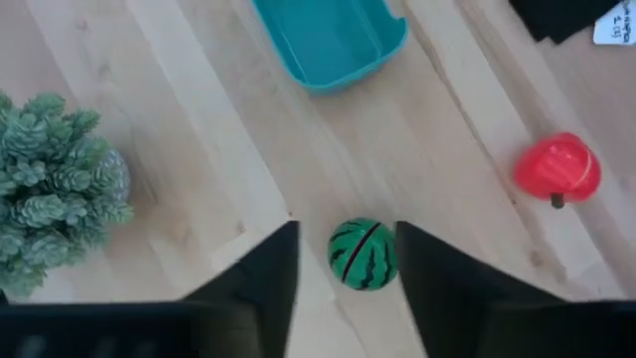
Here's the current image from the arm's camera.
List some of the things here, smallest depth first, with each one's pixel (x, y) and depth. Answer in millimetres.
green potted succulent: [62, 184]; 216 mm
green toy watermelon: [362, 254]; 245 mm
red toy apple: [560, 168]; 249 mm
teal plastic container: [326, 46]; 304 mm

